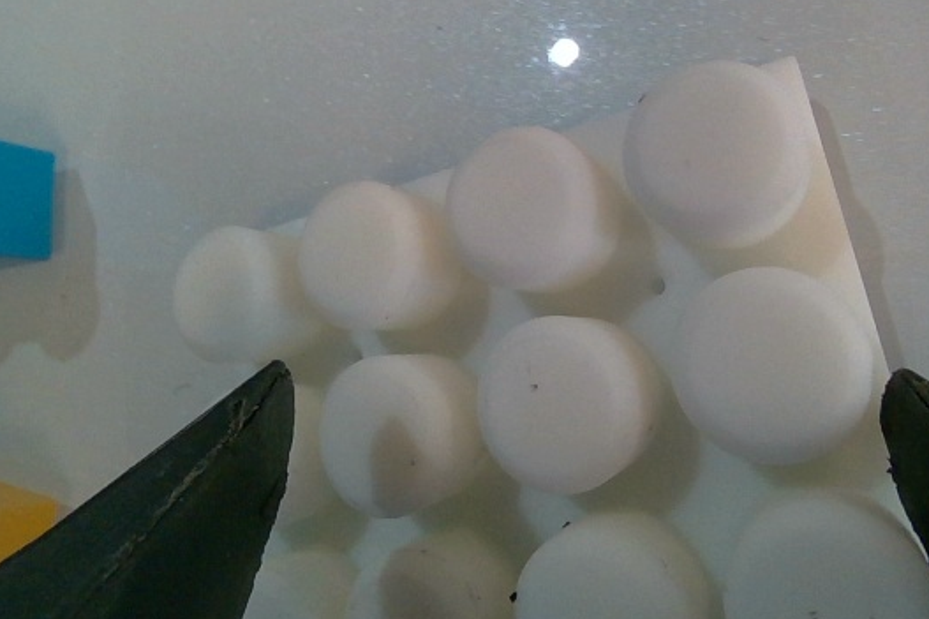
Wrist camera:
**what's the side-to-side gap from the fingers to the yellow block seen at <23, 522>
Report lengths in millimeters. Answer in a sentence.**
In the left-right direction, the yellow block seen at <23, 522> is displaced from the claw by 128 mm to the left.

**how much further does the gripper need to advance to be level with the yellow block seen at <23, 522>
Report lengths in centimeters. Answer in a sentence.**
The yellow block seen at <23, 522> lies ahead of the gripper tips, along the gripper axis, by 3.3 cm.

